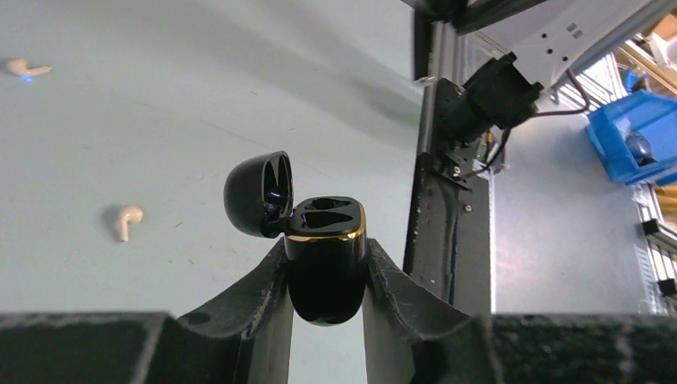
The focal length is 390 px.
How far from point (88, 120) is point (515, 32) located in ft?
2.480

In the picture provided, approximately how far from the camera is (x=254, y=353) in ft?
0.226

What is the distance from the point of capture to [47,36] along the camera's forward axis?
0.377 metres

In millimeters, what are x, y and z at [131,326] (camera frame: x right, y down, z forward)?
(-19, 12, 34)

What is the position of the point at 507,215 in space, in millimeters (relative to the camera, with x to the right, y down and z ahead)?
(248, 35, 568)

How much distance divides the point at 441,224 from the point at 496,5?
1.390 feet

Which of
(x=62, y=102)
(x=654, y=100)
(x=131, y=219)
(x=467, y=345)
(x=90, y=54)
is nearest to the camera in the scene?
(x=467, y=345)

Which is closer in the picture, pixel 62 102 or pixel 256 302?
pixel 256 302

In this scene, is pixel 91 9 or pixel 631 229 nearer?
pixel 91 9

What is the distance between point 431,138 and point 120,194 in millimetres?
402

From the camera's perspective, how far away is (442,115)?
583 millimetres

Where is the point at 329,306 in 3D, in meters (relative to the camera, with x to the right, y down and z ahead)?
(-0.003, 0.031, 0.105)

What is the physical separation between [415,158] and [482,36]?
1.307 ft

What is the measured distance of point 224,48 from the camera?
471mm

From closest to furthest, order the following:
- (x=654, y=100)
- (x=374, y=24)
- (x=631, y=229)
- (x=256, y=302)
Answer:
(x=256, y=302) → (x=374, y=24) → (x=631, y=229) → (x=654, y=100)

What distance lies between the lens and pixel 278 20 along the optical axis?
536mm

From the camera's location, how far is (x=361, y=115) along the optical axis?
0.529 meters

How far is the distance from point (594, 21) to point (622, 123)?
0.525 m

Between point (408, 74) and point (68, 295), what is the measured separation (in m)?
0.528

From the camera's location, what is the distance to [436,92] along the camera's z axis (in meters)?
0.616

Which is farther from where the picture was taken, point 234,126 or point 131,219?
point 234,126

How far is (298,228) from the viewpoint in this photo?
102 mm

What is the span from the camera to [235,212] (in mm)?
100
